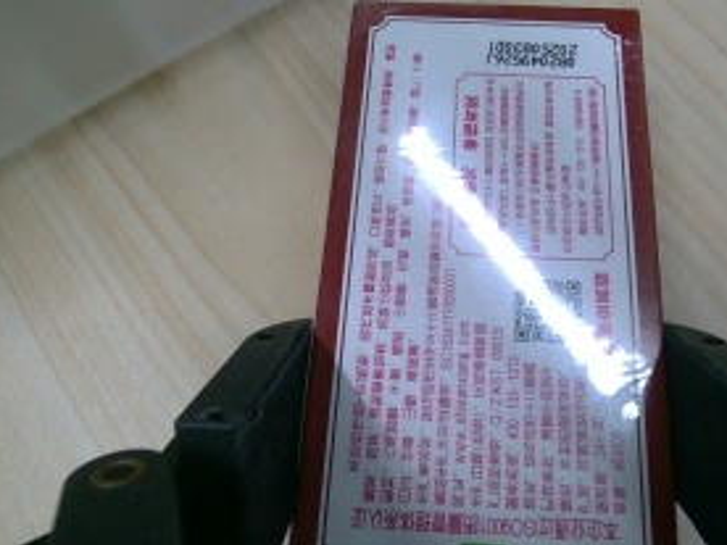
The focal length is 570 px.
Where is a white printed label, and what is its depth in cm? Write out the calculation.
Pixel: (488, 433)
Endpoints: (344, 297), (636, 307)
Apparent span = sqrt((636 - 344)^2 + (307 - 297)^2) = 292 px
Actual span: about 4.6 cm
Depth = focal length * actual span / apparent span = 570 * 4.6 / 292 = 9.0 cm
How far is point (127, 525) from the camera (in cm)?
5.4
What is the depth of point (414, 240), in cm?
8.7
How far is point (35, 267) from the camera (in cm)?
13.1
